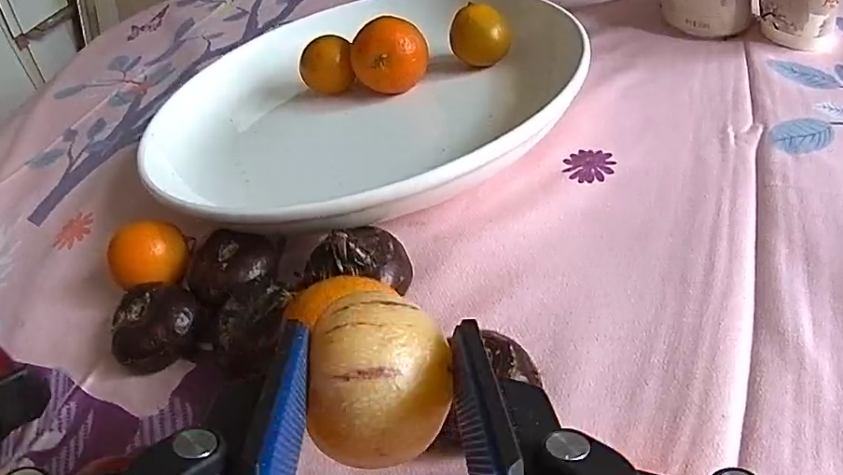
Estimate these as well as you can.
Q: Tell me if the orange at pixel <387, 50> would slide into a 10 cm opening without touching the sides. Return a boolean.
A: True
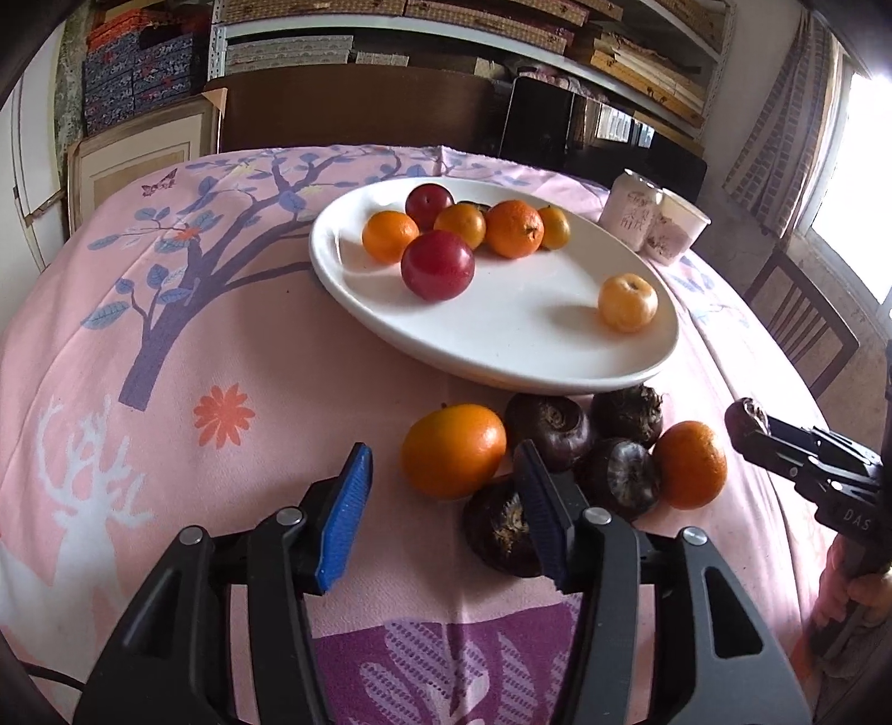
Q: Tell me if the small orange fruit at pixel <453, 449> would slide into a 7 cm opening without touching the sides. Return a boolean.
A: True
